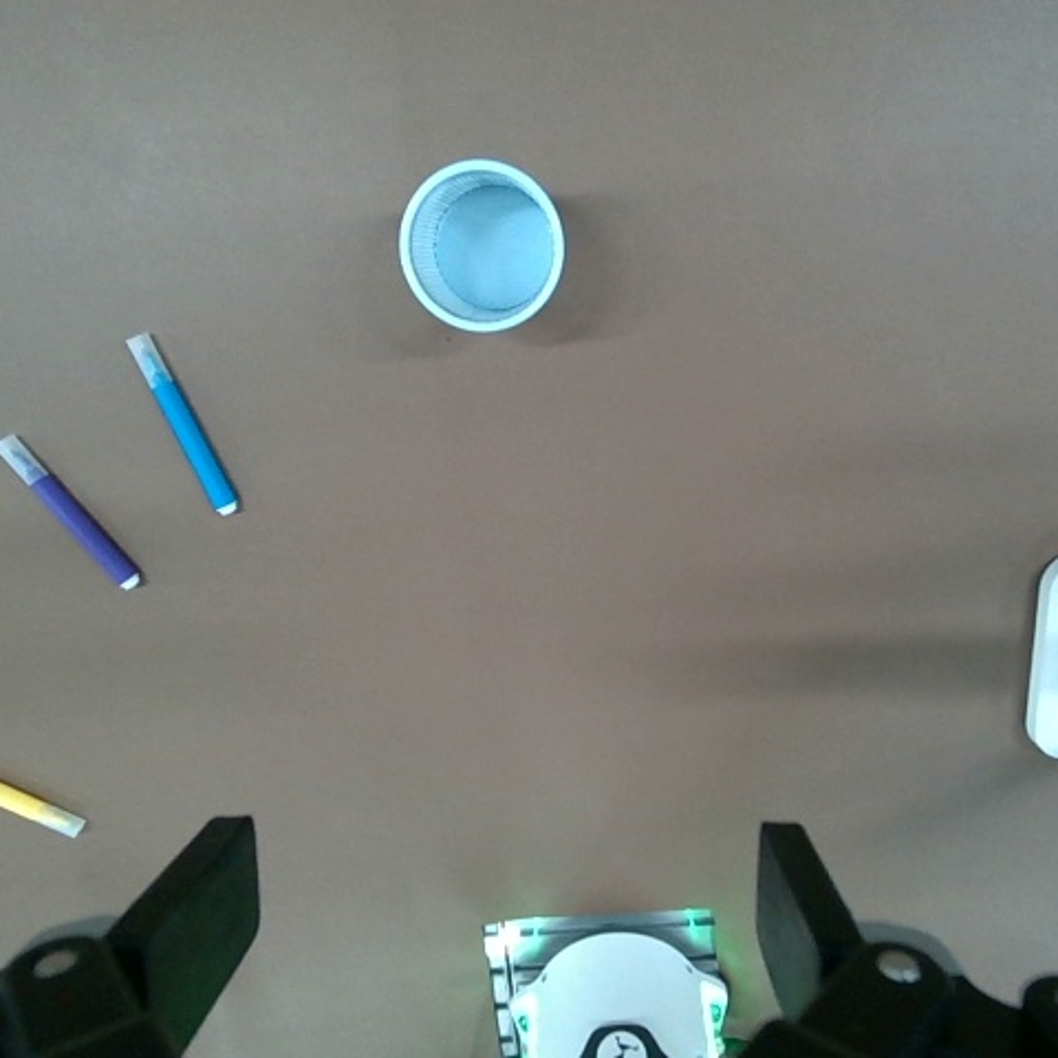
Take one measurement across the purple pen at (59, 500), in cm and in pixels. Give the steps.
Physical size ≈ 13.5 cm
Edge pixels: (3, 438), (136, 585)
Size in the image = √((136 - 3)² + (585 - 438)²) = 198 px
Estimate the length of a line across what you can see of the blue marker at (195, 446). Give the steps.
Physical size ≈ 13.4 cm
Edge pixels: (137, 335), (230, 512)
Size in the image = √((230 - 137)² + (512 - 335)²) = 200 px
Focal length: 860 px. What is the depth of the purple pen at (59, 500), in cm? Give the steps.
Depth = focal length · physical size / size in the image = 860 · 13.5 / 198 = 58.6 cm
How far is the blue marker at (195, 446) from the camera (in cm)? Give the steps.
Depth = focal length · physical size / size in the image = 860 · 13.4 / 200 = 57.6 cm
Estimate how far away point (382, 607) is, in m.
0.64
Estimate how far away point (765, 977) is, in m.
0.74
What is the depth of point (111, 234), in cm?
55.5
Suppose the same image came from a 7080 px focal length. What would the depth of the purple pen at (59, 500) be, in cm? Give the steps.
Depth = focal length · physical size / size in the image = 7080 · 13.5 / 198 = 482.7 cm
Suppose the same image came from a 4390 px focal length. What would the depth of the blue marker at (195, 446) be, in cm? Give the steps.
Depth = focal length · physical size / size in the image = 4390 · 13.4 / 200 = 294.1 cm
